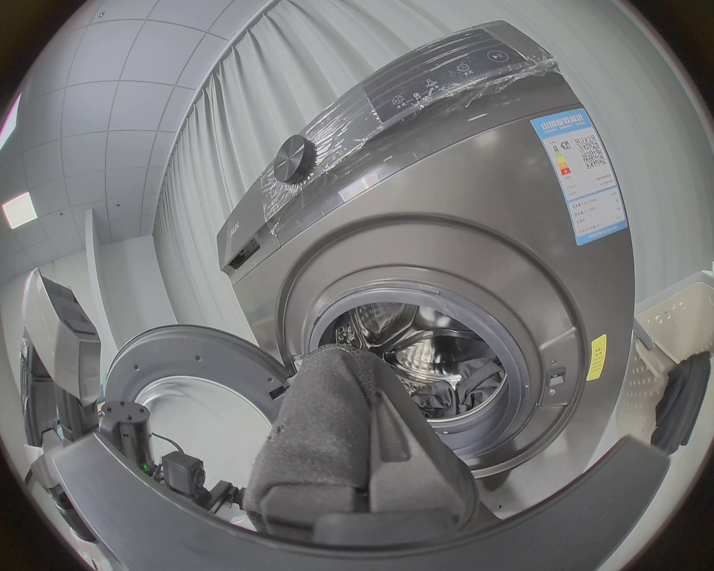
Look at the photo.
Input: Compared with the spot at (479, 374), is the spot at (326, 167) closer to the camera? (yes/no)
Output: Yes.
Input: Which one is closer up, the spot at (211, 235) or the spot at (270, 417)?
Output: The spot at (270, 417).
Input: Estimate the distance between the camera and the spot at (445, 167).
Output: 14.0 cm.
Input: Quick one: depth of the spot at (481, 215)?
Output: 14.0 cm.
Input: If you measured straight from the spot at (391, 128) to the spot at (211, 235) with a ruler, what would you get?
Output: 171.0 cm.
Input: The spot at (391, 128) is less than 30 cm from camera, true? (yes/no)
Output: Yes.
